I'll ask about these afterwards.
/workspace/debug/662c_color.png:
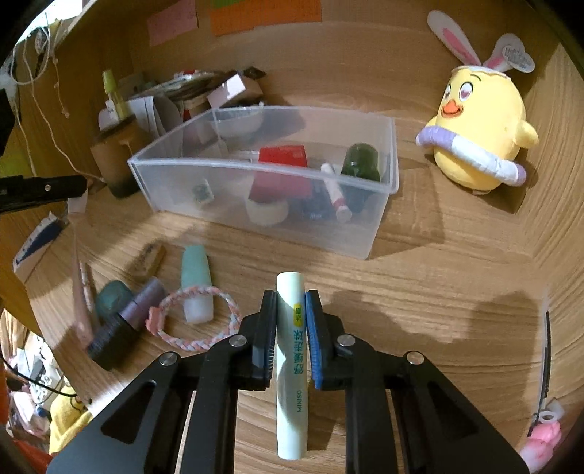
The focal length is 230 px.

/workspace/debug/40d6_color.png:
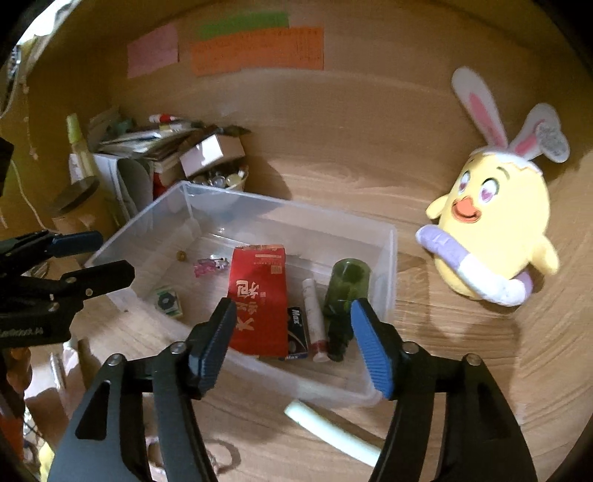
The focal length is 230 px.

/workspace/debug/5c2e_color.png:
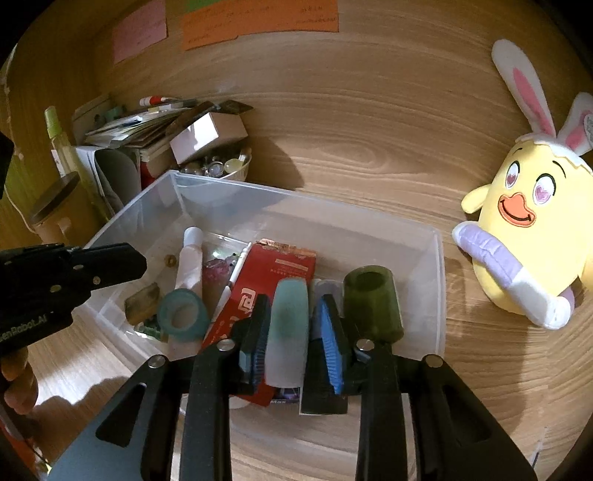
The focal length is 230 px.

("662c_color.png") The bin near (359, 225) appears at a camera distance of 153 mm.
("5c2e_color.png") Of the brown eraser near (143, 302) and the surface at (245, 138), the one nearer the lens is the brown eraser near (143, 302).
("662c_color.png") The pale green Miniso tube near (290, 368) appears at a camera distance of 95 mm.
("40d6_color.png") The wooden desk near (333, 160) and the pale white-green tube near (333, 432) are 324 mm apart.
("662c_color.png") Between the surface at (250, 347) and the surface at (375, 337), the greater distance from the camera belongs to the surface at (375, 337).
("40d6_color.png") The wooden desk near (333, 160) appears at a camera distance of 314 mm.
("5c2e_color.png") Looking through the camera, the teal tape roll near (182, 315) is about 160 mm away.
